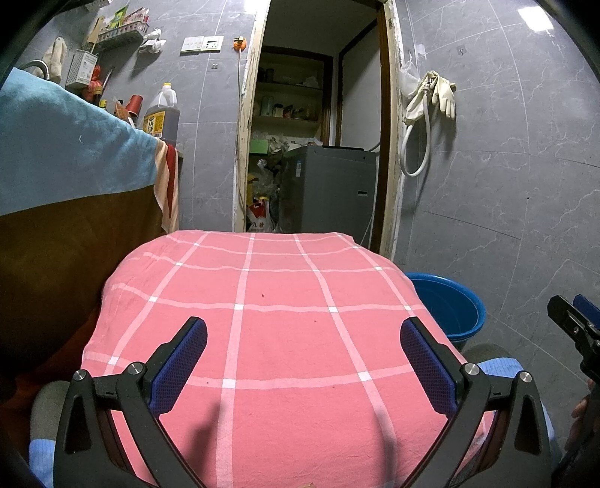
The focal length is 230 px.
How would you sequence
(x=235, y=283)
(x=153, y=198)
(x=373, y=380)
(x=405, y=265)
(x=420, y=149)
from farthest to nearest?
(x=405, y=265), (x=420, y=149), (x=153, y=198), (x=235, y=283), (x=373, y=380)

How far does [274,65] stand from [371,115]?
1.210 metres

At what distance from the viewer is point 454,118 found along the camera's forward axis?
70.4 cm

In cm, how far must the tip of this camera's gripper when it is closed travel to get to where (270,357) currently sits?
7.5

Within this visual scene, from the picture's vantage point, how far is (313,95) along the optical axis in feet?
6.229

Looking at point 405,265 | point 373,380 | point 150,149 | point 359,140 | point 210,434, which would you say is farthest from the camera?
point 359,140

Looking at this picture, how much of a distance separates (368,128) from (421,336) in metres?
1.701

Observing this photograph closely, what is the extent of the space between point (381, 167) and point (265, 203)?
1000 mm

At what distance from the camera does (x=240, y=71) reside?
0.674m

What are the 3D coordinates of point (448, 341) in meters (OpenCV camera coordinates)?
(0.171, 0.103, 0.213)

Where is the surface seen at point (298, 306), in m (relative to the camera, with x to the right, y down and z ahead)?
(-0.003, 0.060, 0.254)

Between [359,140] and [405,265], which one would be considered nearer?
[405,265]

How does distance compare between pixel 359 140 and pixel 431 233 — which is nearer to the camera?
pixel 431 233

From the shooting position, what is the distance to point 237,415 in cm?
11.9

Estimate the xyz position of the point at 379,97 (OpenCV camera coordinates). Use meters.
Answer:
(0.533, -1.059, 1.247)

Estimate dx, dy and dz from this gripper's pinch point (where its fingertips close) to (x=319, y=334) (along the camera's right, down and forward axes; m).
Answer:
(0.018, 0.044, 0.083)

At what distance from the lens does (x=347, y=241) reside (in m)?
0.513

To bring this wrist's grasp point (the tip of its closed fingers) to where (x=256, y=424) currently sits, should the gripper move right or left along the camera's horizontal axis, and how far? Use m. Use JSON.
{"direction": "left", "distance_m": 0.028}

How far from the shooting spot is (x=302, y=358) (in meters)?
0.180

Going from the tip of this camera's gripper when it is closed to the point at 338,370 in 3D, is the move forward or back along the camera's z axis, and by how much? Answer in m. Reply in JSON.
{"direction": "forward", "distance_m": 0.038}

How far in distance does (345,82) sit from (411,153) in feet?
4.287

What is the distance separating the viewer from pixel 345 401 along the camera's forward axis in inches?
5.42

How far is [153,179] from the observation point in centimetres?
45.1

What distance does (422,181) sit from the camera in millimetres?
977

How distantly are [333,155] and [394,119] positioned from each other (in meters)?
0.427

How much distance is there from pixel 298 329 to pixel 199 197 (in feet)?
2.430
